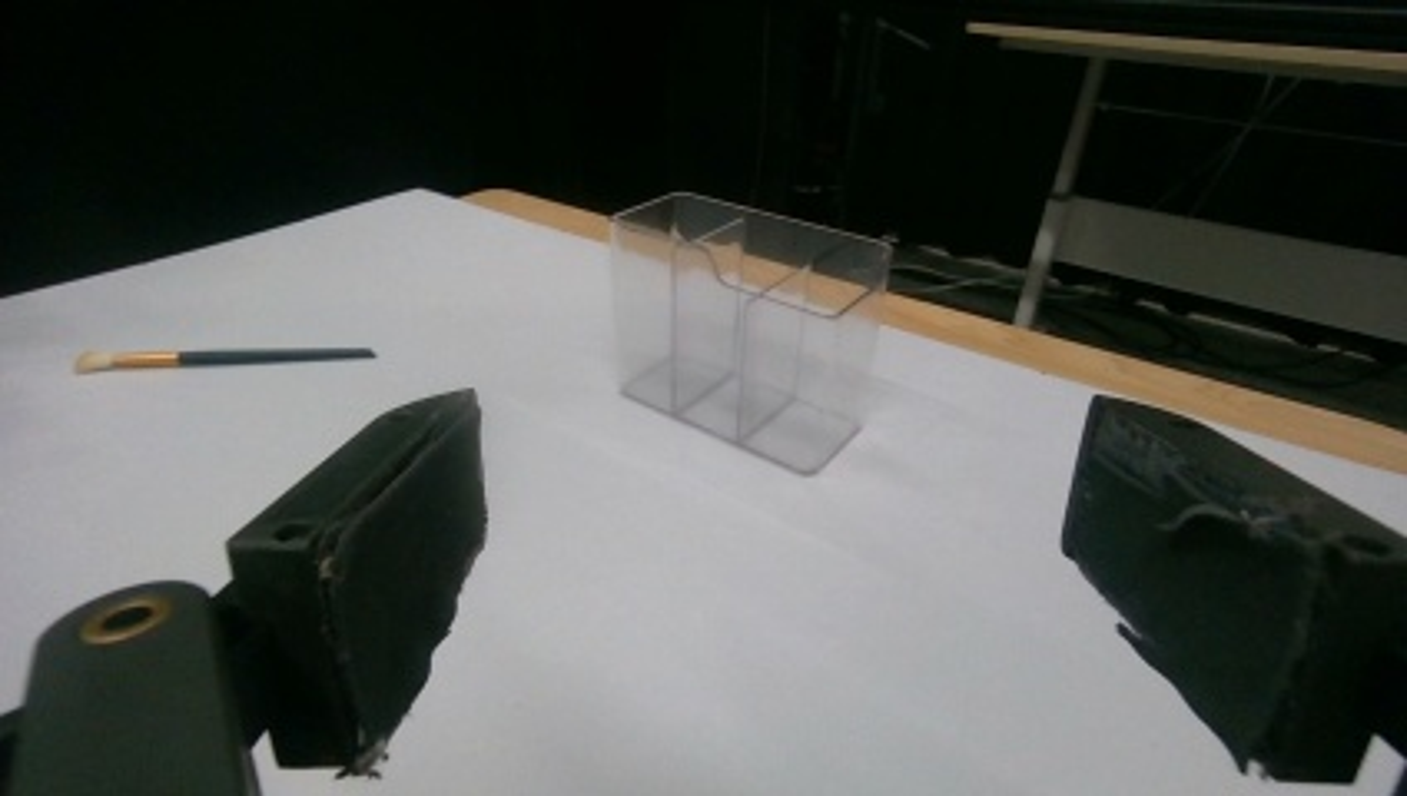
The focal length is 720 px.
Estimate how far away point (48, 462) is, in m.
0.34
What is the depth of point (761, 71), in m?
1.48
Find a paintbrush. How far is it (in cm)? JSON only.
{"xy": [94, 359], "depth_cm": 41.6}
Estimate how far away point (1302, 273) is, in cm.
138.6
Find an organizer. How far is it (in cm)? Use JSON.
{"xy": [764, 346], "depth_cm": 32.9}
